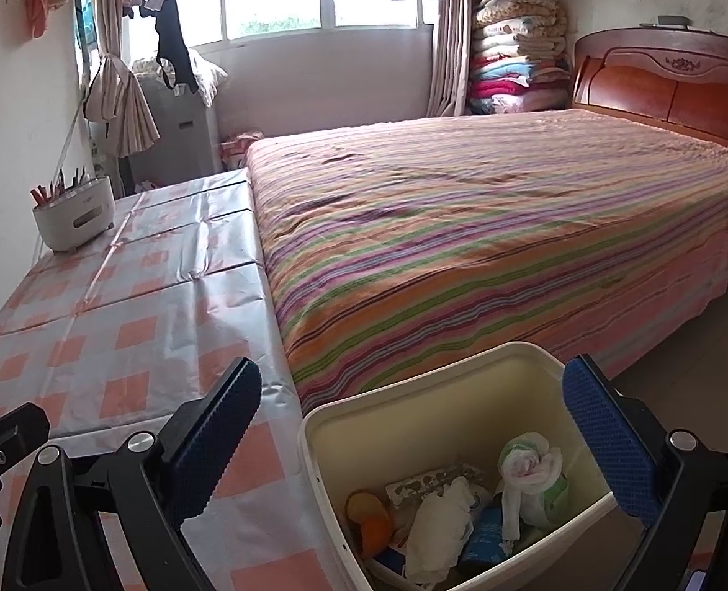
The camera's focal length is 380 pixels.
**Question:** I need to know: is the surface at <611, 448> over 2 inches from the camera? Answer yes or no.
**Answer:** yes

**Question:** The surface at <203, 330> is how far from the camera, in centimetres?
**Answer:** Its depth is about 37.7 centimetres.

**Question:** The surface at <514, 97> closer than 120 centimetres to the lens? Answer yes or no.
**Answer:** no

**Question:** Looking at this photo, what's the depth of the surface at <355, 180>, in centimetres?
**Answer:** 76.6 centimetres from the camera.

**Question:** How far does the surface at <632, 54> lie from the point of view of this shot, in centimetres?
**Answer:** It's roughly 149.2 centimetres from the lens.

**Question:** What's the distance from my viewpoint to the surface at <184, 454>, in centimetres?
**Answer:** Looks like 6.9 centimetres.

